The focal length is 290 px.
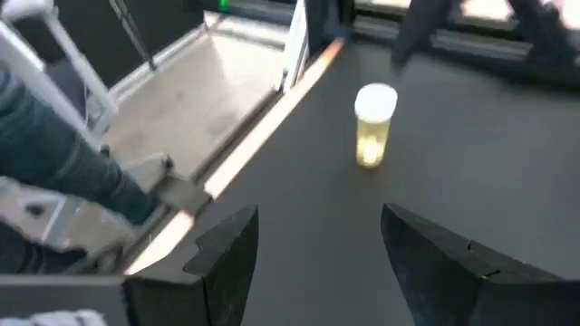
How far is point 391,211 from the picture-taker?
98 millimetres

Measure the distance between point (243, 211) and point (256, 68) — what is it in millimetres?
1870

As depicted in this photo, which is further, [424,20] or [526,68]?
[526,68]

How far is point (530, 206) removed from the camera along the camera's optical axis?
0.20 metres

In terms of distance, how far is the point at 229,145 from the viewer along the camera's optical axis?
0.28m

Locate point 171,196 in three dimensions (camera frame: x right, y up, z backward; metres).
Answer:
(-0.099, -0.026, -0.243)

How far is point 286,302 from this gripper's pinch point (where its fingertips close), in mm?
106

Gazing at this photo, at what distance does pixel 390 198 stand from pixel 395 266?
0.14 metres

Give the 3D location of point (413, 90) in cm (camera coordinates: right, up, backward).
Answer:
(12.2, 7.4, -29.0)

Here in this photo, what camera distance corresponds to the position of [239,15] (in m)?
0.43

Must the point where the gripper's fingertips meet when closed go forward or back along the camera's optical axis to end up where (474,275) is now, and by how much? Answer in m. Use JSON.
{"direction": "back", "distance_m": 0.050}

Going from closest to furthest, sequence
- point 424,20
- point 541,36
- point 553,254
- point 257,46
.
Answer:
1. point 424,20
2. point 553,254
3. point 541,36
4. point 257,46

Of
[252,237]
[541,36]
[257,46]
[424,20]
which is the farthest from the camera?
[257,46]

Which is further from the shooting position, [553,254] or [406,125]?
[406,125]

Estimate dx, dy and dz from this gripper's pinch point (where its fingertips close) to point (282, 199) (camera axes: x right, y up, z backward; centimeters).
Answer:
(-1.8, -1.0, -12.6)

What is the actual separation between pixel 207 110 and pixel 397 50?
160.3 cm

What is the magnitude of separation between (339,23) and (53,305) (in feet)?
1.24

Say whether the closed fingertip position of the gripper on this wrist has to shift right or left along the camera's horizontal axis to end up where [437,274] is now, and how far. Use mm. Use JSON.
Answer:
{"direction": "right", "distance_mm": 26}

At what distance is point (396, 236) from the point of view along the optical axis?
0.304ft

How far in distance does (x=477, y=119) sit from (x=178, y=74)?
1976 mm

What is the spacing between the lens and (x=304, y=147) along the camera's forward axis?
0.27 metres

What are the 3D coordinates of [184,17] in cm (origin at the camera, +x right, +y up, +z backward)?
(-75.7, 104.1, -206.0)

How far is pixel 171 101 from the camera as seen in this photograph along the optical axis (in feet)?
5.74

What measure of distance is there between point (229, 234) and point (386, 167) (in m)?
0.19

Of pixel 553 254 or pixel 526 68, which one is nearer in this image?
pixel 553 254

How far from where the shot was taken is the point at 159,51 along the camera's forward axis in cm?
201.1

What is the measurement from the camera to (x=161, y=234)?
231 mm
